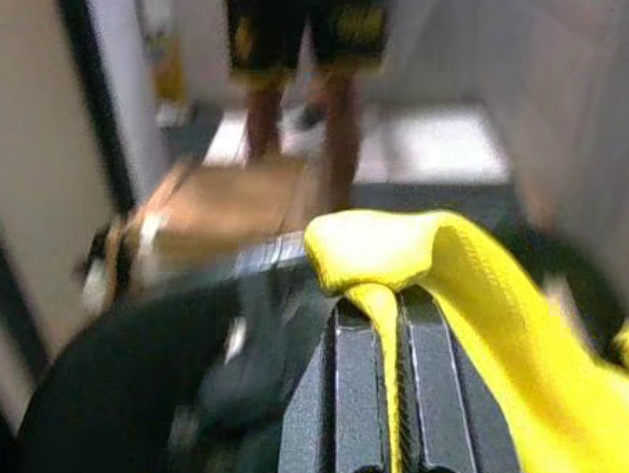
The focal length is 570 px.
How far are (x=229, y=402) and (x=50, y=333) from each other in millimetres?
680

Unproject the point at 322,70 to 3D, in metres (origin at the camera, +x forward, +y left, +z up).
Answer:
(1.187, -0.016, 0.347)

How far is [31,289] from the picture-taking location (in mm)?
803

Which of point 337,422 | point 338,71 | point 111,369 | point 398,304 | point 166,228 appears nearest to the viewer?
point 337,422

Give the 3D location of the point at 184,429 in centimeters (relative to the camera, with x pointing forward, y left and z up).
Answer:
(28.1, 6.4, -9.5)

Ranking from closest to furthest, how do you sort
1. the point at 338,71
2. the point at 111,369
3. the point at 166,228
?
1. the point at 111,369
2. the point at 166,228
3. the point at 338,71

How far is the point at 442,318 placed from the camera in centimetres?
9.3

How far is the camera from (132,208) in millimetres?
1025

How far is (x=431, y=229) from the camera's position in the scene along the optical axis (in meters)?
0.108

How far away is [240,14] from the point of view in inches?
42.59

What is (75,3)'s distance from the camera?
85.2cm

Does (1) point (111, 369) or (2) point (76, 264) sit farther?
(2) point (76, 264)

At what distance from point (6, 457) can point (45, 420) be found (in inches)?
1.31

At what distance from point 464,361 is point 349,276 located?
2.4 cm

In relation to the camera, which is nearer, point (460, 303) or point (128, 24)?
point (460, 303)

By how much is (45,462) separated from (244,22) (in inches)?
37.08

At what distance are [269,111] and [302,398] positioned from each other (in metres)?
1.196

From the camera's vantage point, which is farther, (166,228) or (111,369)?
(166,228)

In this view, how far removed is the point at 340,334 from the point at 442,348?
0.051ft

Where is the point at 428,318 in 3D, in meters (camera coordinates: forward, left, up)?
(0.093, -0.019, -0.013)

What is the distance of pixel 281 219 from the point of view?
0.888 metres

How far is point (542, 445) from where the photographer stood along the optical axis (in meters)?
0.105

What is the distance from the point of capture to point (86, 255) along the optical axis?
3.032 ft
